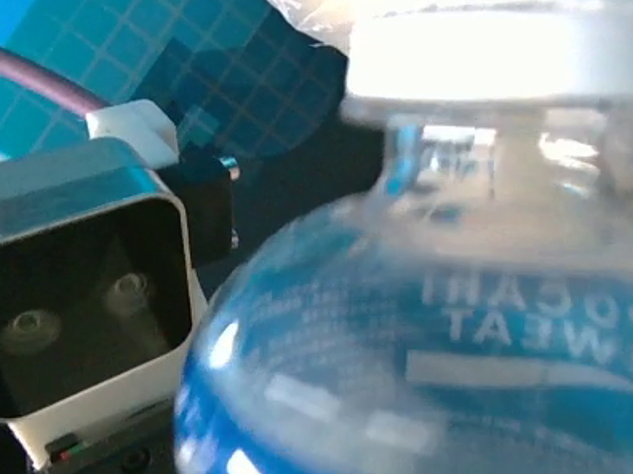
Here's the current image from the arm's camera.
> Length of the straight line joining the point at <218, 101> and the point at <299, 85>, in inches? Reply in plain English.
Going straight from the point at <218, 101> to the point at <299, 85> covers 4 inches.
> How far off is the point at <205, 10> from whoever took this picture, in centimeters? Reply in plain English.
The point at <205, 10> has a depth from the camera of 65 centimeters.
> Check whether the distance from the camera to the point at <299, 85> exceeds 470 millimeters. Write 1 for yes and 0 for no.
1
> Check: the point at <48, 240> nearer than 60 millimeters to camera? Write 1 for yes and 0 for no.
0
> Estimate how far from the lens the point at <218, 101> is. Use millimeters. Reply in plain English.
In this image, the depth of the point at <218, 101> is roughly 671 millimeters.
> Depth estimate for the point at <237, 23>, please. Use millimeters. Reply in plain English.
Looking through the camera, the point at <237, 23> is about 659 millimeters away.
